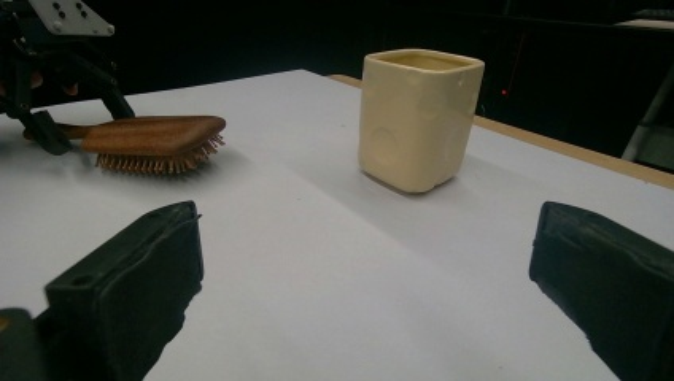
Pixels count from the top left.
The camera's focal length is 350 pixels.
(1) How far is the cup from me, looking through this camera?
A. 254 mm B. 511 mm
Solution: A
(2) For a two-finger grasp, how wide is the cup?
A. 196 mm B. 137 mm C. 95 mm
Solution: C
